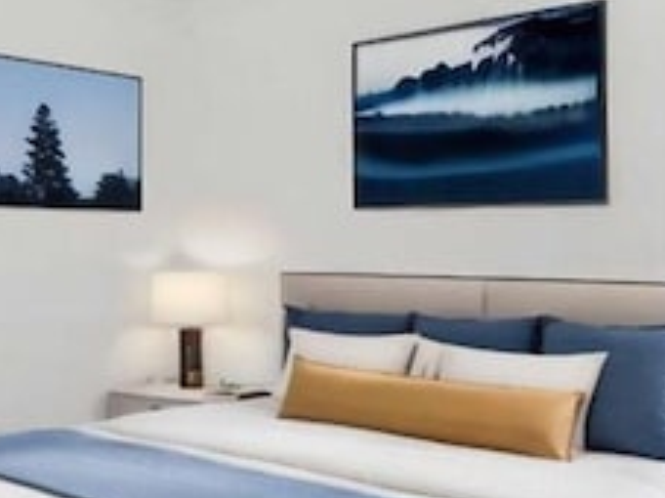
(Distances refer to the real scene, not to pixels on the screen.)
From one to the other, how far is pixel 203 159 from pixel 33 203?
108 centimetres

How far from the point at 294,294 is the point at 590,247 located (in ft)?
4.71

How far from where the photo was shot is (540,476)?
3050mm

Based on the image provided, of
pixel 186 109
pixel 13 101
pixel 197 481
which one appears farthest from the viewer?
pixel 186 109

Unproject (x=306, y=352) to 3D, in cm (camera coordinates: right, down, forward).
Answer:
(-12, 44, 420)

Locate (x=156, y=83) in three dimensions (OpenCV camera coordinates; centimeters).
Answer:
(-98, -92, 542)

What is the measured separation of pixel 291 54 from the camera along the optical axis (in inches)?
200

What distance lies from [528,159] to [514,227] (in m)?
0.29

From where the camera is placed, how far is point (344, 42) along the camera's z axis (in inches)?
192

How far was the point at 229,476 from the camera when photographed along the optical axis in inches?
116

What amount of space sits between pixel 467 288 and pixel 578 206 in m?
0.55

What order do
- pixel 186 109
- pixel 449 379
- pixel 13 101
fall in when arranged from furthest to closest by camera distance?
pixel 186 109 → pixel 13 101 → pixel 449 379

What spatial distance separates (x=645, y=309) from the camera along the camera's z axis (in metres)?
3.90

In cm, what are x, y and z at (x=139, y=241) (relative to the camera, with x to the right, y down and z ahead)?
(-107, -4, 534)

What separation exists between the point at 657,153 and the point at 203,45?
2.55 metres

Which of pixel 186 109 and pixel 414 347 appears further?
pixel 186 109

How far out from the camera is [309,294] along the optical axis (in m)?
4.85

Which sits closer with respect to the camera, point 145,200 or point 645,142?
point 645,142

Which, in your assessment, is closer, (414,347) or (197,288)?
(414,347)

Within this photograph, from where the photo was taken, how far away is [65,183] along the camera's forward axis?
4.93 metres

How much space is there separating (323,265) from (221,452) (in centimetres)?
178

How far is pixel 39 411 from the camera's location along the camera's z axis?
4.79m

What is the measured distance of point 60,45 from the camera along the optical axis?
16.1 ft
